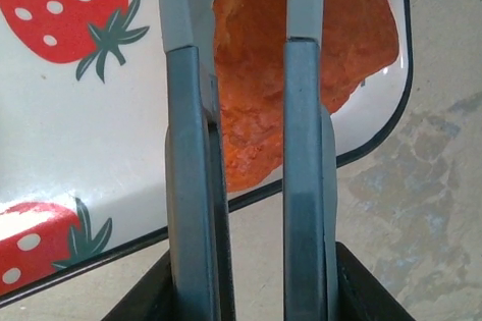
### the move, not forward, that aims the claw at the reddish-brown roll at 342,17, in millimetres?
31 mm right and 41 mm up

### The tray at 57,140 sideways from the fingers: how far, in millimetres?
88 mm left

